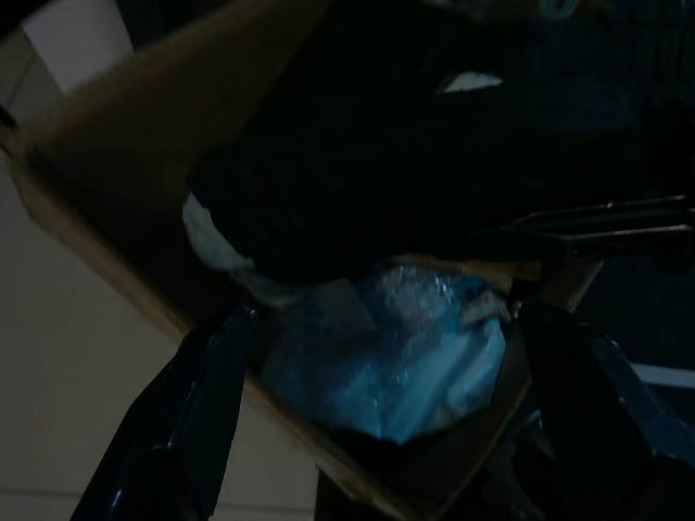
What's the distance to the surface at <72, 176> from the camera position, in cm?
It's 27.9 cm away.

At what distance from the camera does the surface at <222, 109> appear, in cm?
Maybe 36.6 cm.

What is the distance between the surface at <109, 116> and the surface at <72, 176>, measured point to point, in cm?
Best guess: 4.4 cm.

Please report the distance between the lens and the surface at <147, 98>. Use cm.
Maybe 29.6 cm.

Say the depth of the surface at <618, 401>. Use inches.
Close to 2.8 in.

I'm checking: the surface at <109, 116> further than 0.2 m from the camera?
Yes.

